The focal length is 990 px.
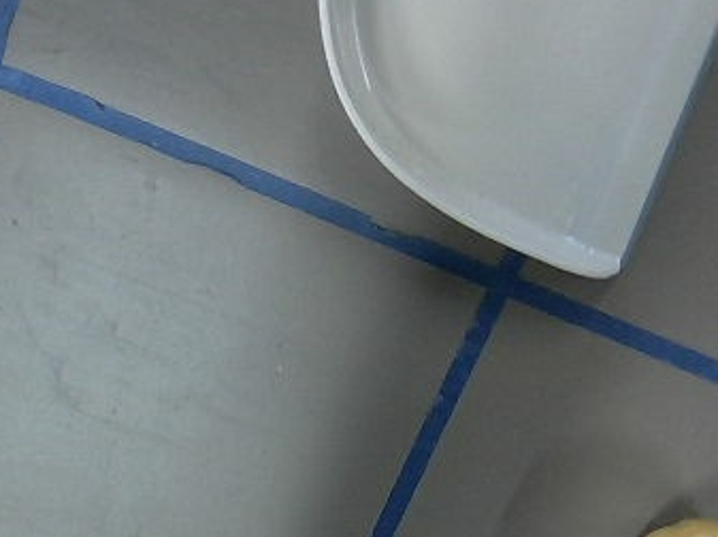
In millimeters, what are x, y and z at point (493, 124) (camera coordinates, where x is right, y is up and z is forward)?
(56, 60, 427)

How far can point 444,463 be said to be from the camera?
0.44 metres

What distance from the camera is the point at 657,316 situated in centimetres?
43.7

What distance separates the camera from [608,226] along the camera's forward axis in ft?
1.41

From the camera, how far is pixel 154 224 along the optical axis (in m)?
0.43

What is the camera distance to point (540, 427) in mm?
440

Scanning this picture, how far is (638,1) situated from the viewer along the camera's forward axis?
16.68 inches

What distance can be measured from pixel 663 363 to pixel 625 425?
3.2cm

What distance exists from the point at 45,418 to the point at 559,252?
23.7cm

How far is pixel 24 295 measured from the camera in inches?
16.78

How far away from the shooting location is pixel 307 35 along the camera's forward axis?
0.42m

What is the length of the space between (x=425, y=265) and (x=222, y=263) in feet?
0.29

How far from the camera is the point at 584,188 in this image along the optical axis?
16.87 inches

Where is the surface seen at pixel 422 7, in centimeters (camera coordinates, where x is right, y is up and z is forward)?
(2.6, 10.9, 42.4)

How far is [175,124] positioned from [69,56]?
0.175 feet

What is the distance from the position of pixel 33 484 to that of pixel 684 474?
293 millimetres

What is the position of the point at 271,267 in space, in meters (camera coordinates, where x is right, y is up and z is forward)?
(-0.038, 0.000, 0.430)

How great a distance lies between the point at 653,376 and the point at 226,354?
18.7 centimetres
